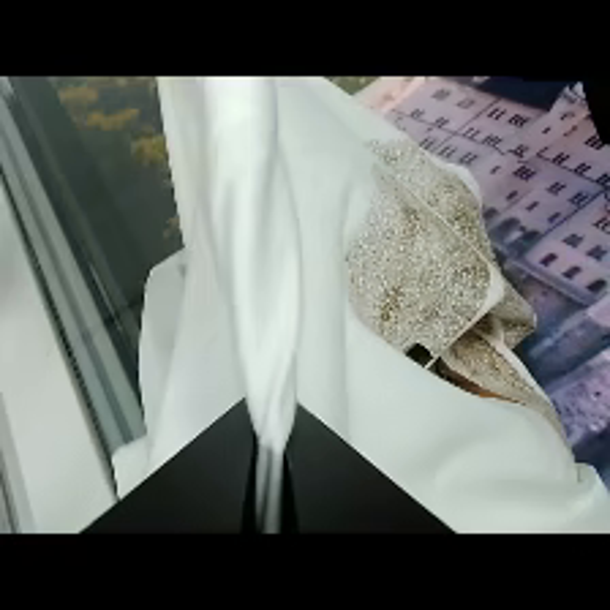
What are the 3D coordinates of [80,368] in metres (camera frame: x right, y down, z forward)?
(-0.161, 0.027, 0.545)

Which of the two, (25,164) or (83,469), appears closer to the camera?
(83,469)

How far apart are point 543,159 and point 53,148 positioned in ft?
1.821

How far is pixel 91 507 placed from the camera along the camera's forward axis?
1.538ft

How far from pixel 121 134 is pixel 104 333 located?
0.286 metres

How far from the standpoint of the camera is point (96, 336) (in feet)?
1.832

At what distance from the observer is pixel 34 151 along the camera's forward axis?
76.9cm

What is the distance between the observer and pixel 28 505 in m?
0.493

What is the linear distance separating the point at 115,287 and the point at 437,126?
0.321 meters

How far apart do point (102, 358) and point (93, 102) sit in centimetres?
40.4

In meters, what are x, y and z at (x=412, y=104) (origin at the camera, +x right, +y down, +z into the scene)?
(0.133, -0.211, 0.564)

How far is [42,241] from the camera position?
66.4 cm

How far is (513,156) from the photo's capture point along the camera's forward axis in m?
0.487

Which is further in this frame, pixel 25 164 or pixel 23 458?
pixel 25 164

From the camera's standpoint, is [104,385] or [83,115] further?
[83,115]

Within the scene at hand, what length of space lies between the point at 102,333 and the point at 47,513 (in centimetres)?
16.0

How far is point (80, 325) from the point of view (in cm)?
57.4

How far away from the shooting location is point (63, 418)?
52.7cm

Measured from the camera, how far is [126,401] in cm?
50.7

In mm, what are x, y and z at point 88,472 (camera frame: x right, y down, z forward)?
(-138, 105, 488)

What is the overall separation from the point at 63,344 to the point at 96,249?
0.111 meters
